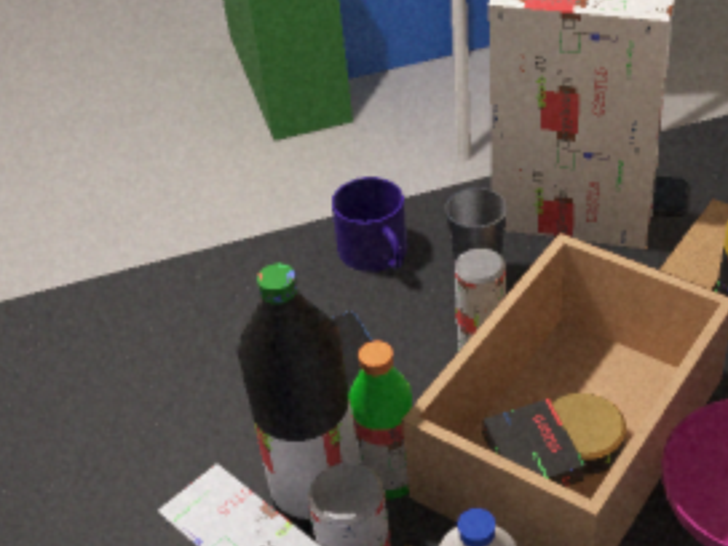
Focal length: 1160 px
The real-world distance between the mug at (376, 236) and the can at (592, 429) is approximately 0.36 m.
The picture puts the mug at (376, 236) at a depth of 1.35 m.
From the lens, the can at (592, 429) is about 1.13 m away.
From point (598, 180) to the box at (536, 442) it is 0.37 m.
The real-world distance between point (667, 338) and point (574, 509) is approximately 0.30 m.
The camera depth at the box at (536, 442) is 1.09 m.
